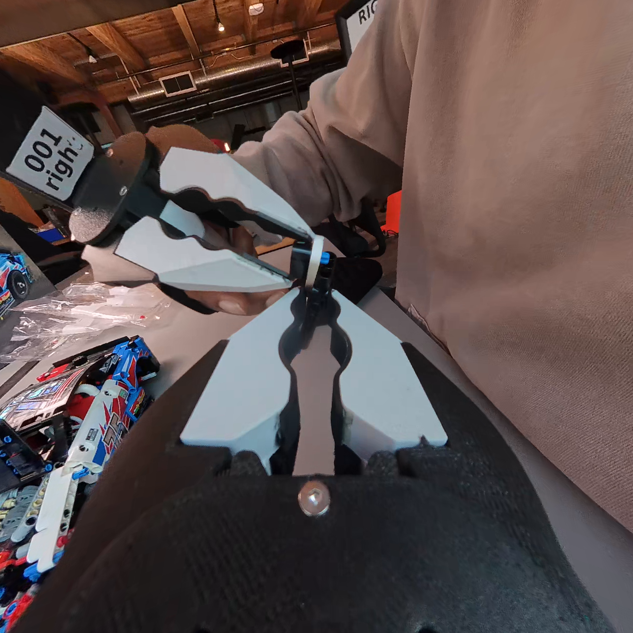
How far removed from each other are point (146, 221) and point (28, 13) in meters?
4.699

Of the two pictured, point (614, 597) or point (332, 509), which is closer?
point (332, 509)

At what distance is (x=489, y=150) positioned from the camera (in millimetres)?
175

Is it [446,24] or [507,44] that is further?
[446,24]

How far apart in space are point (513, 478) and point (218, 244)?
18.2 cm

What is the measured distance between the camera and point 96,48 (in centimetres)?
444.9

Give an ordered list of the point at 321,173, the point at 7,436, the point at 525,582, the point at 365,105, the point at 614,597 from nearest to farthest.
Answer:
the point at 525,582, the point at 614,597, the point at 7,436, the point at 365,105, the point at 321,173

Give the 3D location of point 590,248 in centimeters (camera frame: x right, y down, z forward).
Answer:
(13.1, -3.3, 12.7)

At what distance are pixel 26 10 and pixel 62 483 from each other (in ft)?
15.544

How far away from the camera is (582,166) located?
0.416 ft

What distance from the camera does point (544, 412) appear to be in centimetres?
15.9

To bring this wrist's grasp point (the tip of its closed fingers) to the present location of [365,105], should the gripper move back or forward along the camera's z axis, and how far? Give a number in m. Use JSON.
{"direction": "forward", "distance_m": 0.120}

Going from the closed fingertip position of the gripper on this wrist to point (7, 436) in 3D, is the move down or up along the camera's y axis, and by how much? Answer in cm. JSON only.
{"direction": "down", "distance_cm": 9.8}

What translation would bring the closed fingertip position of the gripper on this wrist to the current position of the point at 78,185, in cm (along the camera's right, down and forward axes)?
(-14.8, -6.7, 1.2)

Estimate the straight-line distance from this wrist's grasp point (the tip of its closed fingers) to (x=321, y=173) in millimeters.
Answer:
225

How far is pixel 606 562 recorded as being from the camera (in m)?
0.127

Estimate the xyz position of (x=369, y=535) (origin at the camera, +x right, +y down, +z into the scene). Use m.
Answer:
(0.009, 0.037, 0.045)

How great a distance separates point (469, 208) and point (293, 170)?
193mm

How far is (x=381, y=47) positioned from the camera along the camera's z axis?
0.247m

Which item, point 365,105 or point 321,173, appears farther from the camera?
point 321,173

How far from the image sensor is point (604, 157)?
118mm

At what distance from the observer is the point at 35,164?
142 mm

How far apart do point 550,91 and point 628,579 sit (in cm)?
23.8

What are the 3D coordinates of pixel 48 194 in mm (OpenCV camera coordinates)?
(-155, -71, 154)

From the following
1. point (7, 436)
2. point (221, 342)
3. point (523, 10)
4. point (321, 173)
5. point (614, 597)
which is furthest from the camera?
point (321, 173)

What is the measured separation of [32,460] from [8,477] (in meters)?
0.017

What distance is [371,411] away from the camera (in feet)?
0.232
